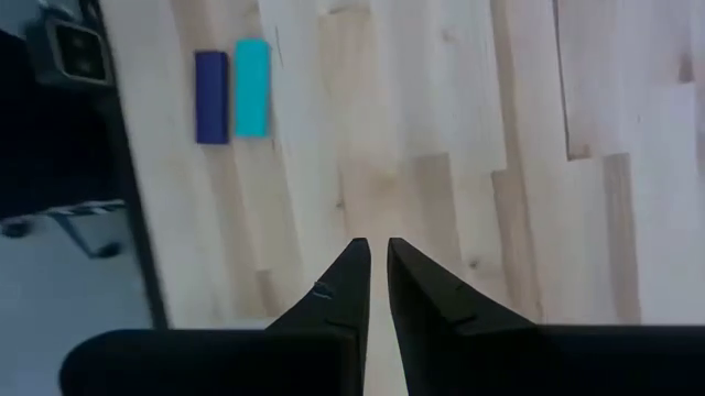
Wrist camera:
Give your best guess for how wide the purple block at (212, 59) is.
Approximately 1.0 inches.

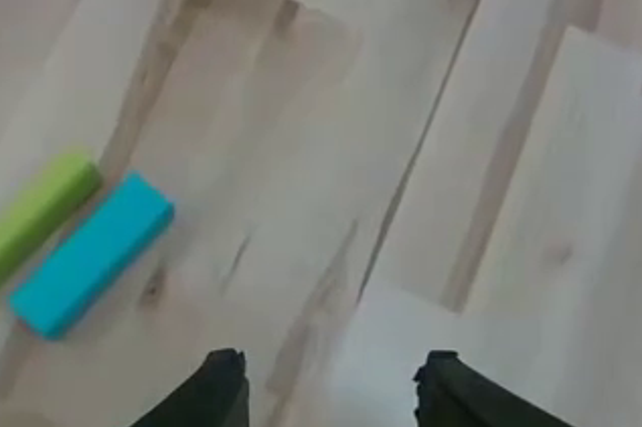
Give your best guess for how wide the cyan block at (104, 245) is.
Approximately 1.0 inches.

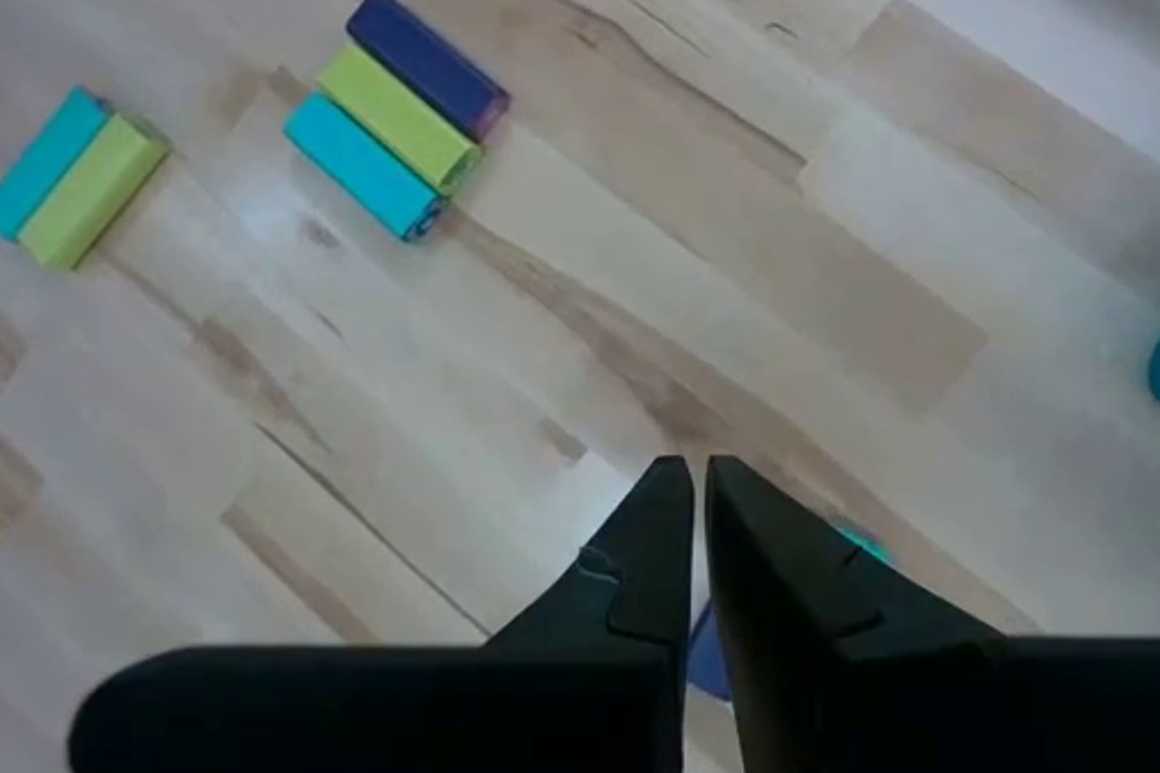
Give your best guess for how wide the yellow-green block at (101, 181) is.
Approximately 1.1 inches.

